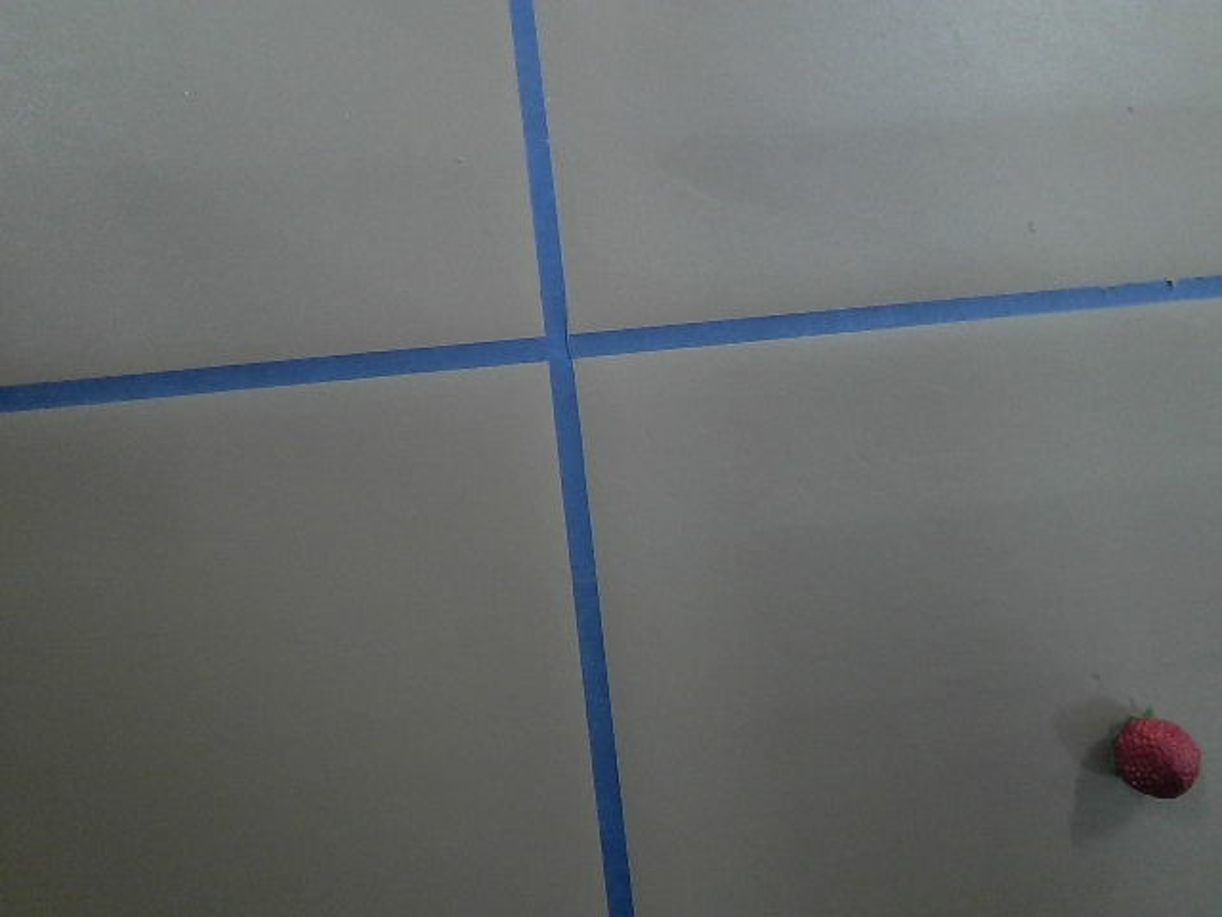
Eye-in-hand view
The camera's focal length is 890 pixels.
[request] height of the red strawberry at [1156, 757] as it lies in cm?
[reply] 2.7
